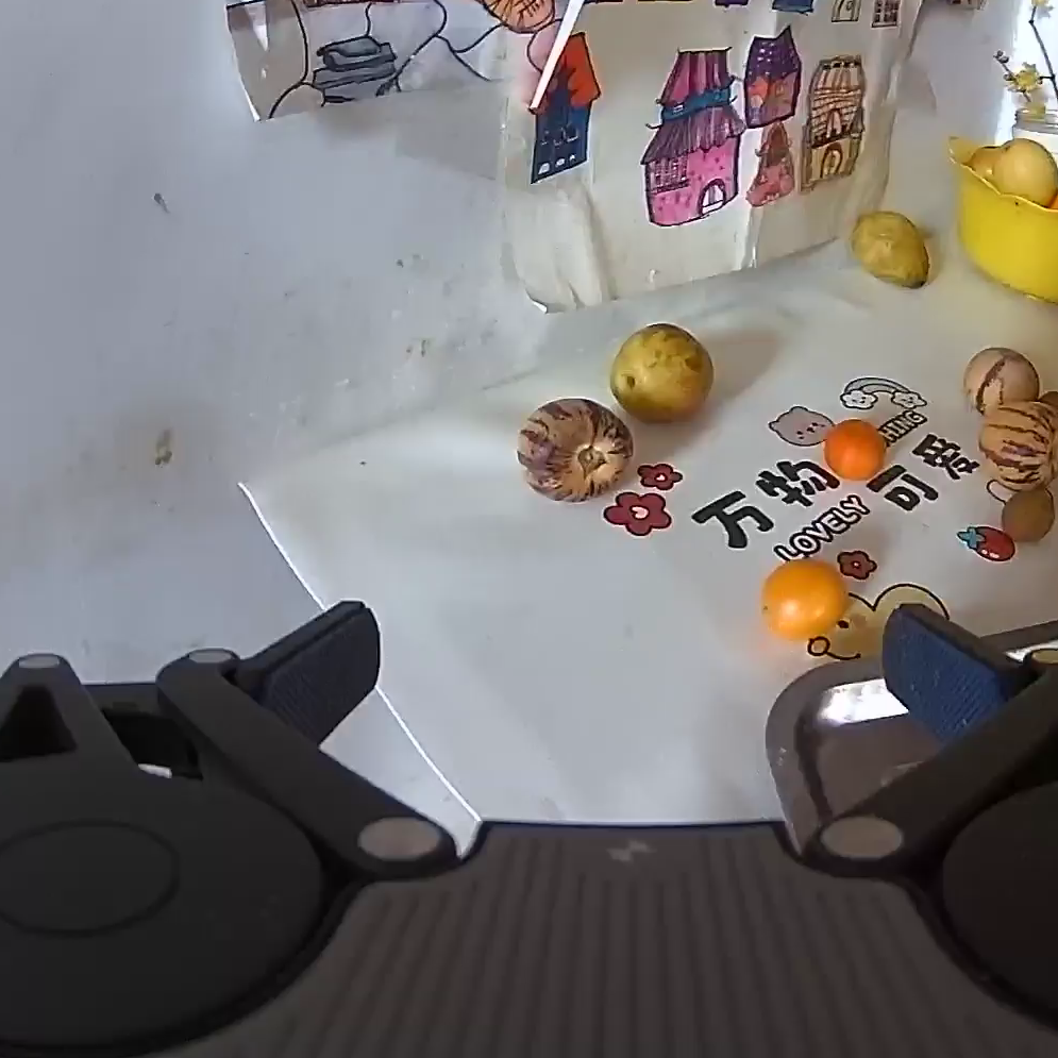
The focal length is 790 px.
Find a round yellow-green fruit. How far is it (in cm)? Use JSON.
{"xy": [661, 369], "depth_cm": 41.3}
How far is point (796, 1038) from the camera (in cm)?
3.9
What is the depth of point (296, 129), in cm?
31.5
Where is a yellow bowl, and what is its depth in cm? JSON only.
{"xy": [1051, 254], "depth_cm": 58.0}
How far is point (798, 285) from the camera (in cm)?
60.4
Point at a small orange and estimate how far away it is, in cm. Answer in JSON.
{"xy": [803, 594], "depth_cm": 31.0}
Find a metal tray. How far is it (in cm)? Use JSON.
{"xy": [838, 734], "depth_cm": 27.9}
